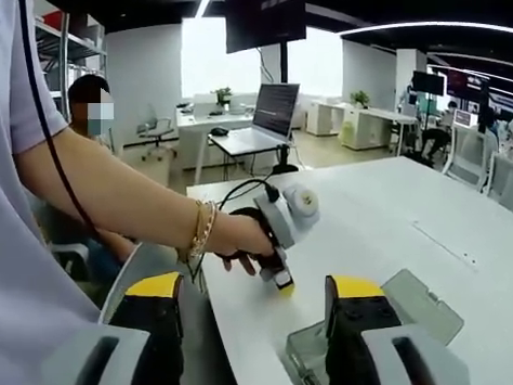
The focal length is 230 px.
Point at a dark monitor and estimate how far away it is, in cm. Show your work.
Location: (276, 103)
Endpoints: (270, 130), (280, 84)
Apparent size = sqrt((280 - 270)^2 + (130 - 84)^2) = 47 px
Real size ≈ 21.8 cm
Distance from the camera = focal length * real size / apparent size = 230 * 21.8 / 47 = 106.7 cm
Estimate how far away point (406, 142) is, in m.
3.658
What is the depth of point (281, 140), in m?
0.946
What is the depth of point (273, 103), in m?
1.018
